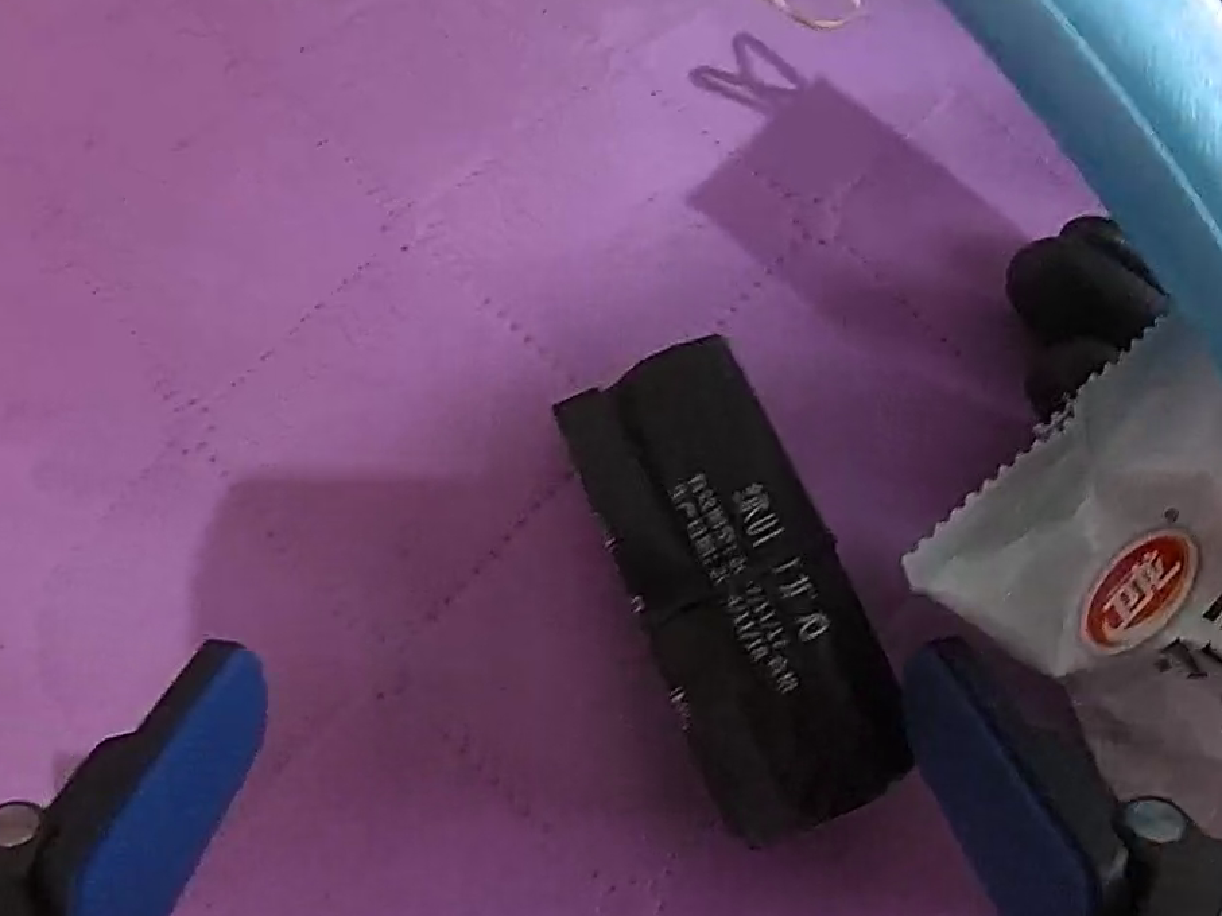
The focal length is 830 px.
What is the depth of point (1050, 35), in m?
0.07
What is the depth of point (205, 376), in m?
0.15
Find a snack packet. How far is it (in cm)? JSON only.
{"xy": [1112, 559], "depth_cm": 10.0}
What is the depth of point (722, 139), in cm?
16.7
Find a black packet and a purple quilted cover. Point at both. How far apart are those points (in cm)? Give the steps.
Black packet: at (782, 687), depth ≈ 11.0 cm
Purple quilted cover: at (333, 85), depth ≈ 17.3 cm
Offset in the image plane ≈ 14.2 cm
Depth offset = 17.3 - 11.0 = 6.3 cm
Distance = √(offset in the image plane² + depth offset²) = √(14.2² + 6.3²) = 15.5 cm
